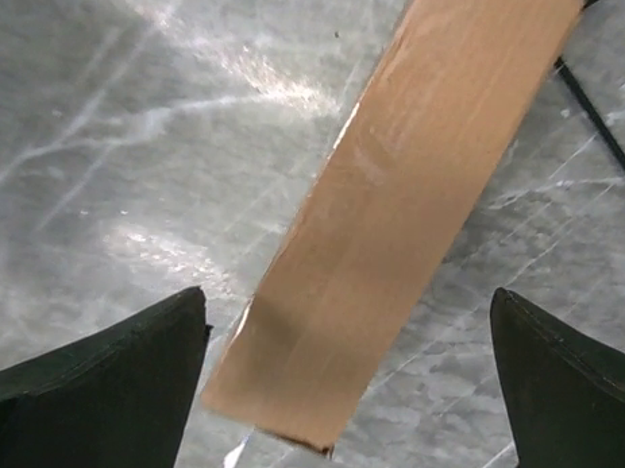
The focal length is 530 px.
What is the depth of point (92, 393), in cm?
8.8
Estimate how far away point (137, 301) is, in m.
0.273
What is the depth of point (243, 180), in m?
0.267
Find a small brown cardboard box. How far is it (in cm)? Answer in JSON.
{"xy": [486, 24], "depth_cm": 16.8}
